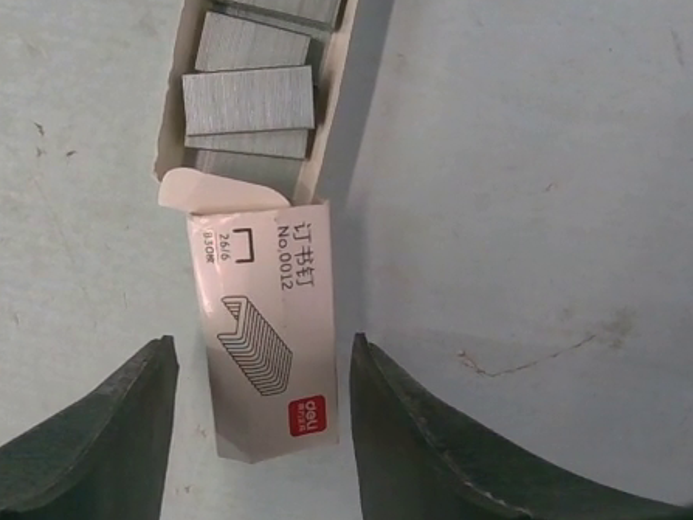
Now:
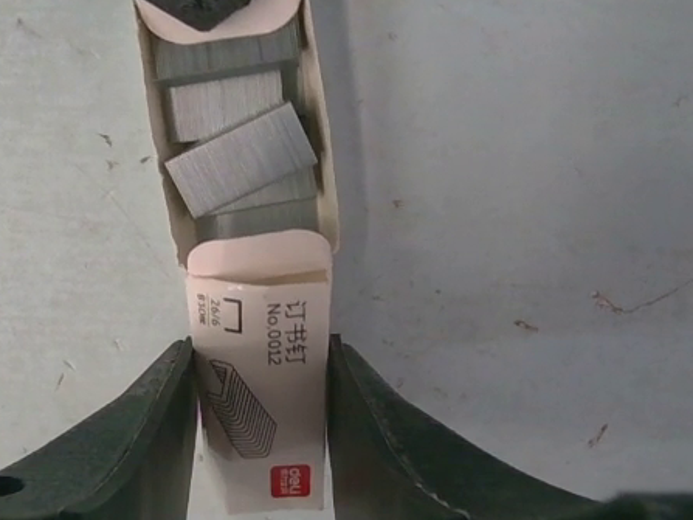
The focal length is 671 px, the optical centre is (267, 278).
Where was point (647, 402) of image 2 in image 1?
hidden
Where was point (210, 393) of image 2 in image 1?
moved
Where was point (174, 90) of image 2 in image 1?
moved
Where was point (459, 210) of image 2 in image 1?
[345, 251]
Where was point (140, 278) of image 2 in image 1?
[48, 261]
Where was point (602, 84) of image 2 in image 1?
[483, 160]
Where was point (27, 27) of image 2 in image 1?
out of view
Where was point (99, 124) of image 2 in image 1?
[36, 114]
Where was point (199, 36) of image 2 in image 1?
moved
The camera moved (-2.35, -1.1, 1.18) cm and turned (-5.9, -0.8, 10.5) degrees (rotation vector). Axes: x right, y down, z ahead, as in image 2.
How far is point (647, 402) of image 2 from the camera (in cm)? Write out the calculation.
In image 1: hidden, so can't triangulate
Depth by eye: about 15.9 cm
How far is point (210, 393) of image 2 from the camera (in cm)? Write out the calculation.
In image 1: it moved, so can't triangulate
Depth by eye: about 13.6 cm
